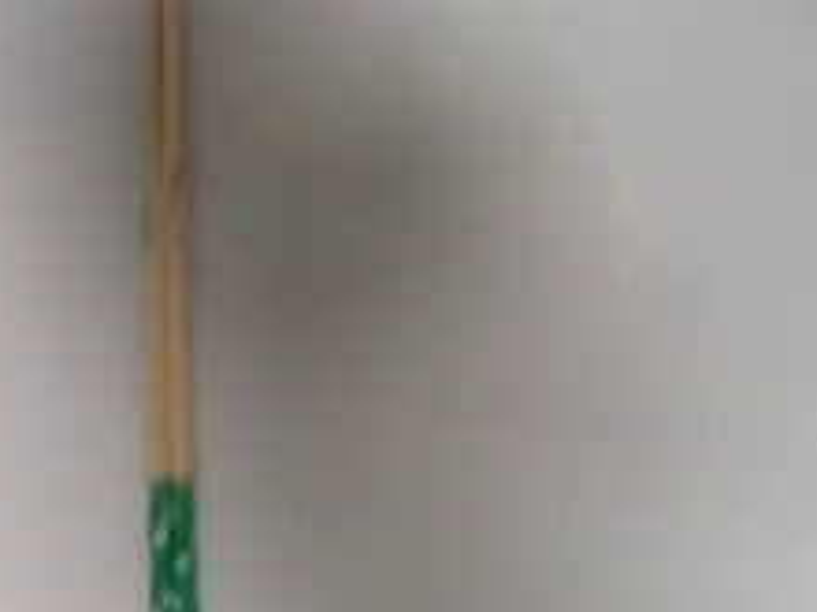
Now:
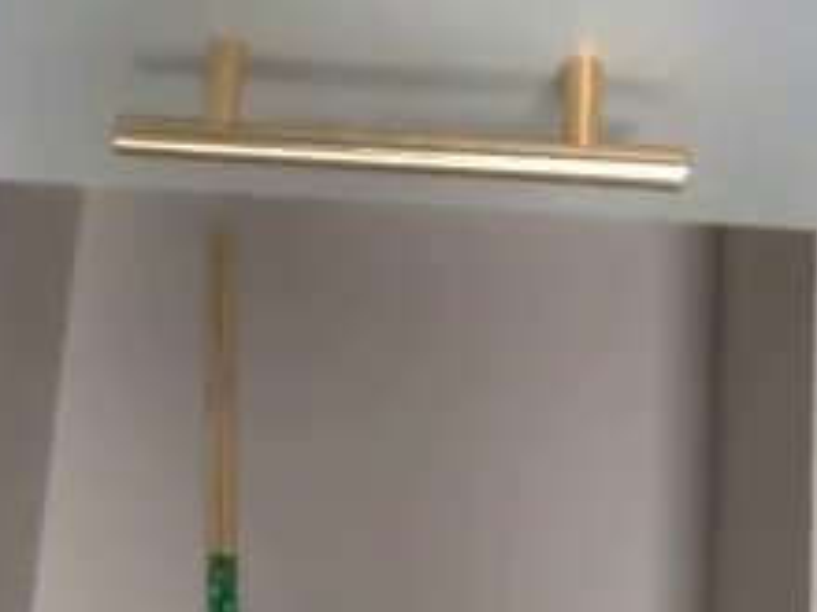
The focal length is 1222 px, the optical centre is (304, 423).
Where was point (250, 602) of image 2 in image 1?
[218, 552]
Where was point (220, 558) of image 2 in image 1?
[170, 483]
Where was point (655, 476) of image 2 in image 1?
out of view
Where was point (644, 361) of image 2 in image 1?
out of view
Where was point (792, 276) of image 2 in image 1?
out of view
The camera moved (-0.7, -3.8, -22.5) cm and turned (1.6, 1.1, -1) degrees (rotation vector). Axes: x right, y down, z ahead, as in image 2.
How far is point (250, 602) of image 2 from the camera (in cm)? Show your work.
Same point in image 1: (218, 552)
Lens distortion: small
Corrected for the turn = (218, 552) rotated by (-1.6, -1.1, 1) degrees = (192, 585)
Disparity in x = 192 - 250 = -58 px
Pixels from centre = 192 - 304 = -112 px
Depth = (focal length * move right - pixels from centre * move ahead) / disparity = (1222 * (-0.7) - (-112) * (-22.5)) / (-58) = (-855.4 - 2520) / (-58) = -3375.4 / (-58) = 58.2 cm
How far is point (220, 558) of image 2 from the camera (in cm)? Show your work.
Same point in image 1: (170, 483)
Lens distortion: small
Corrected for the turn = (170, 483) rotated by (-1.6, -1.1, 1) degrees = (145, 515)
Disparity in x = 145 - 220 = -75 px
Pixels from centre = 145 - 304 = -159 px
Depth = (focal length * move right - pixels from centre * move ahead) / disparity = (1222 * (-0.7) - (-159) * (-22.5)) / (-75) = (-855.4 - 3577.5) / (-75) = -4432.9 / (-75) = 59.1 cm
